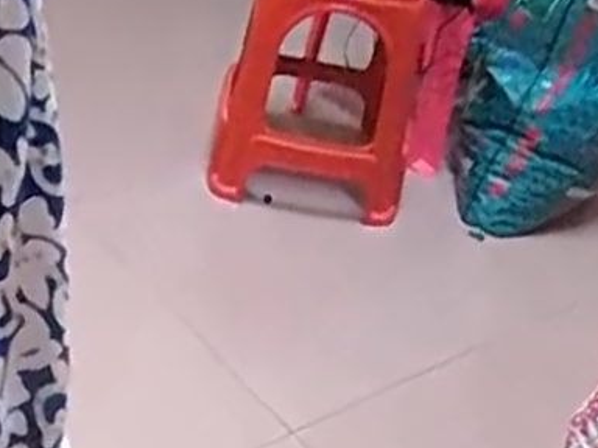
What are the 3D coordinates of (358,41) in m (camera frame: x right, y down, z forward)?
(0.111, -0.338, 1.931)

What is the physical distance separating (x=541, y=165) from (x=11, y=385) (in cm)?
161.5

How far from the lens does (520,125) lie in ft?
5.843

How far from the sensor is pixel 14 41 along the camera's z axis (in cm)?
22.3

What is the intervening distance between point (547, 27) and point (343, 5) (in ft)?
1.071

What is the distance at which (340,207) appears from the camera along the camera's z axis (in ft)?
6.155

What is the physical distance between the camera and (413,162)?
6.381 ft

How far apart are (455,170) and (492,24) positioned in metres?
0.267

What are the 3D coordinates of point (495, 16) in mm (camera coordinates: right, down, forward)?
(331, -349, 1750)

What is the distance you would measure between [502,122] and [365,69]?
0.282 meters

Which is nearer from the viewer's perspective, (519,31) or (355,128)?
(519,31)

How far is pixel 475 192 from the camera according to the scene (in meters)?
1.813

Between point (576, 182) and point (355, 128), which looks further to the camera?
point (355, 128)

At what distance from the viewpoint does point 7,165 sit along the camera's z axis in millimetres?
229

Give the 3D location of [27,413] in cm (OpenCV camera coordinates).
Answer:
(-7.0, 4.9, 26.8)

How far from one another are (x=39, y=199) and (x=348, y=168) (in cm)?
162.7

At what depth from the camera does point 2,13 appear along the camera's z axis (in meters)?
0.218

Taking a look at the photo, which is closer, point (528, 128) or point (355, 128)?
point (528, 128)

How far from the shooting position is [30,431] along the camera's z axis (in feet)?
0.883

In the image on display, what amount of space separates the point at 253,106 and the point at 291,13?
0.563ft

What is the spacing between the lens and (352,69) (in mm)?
1956
